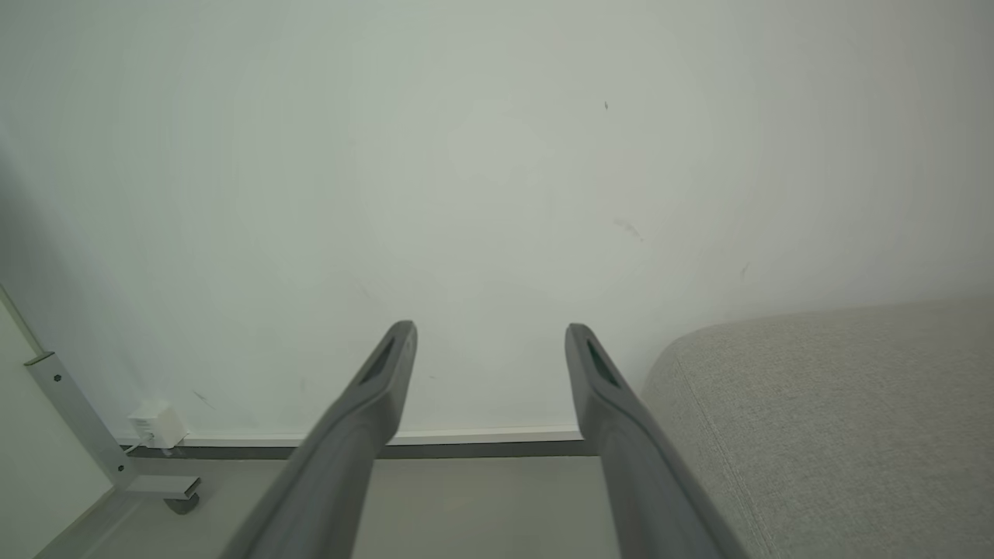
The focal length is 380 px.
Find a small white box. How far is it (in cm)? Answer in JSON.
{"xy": [157, 424], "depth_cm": 82.2}
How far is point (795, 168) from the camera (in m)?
0.472
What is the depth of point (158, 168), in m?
0.604
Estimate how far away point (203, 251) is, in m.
0.661
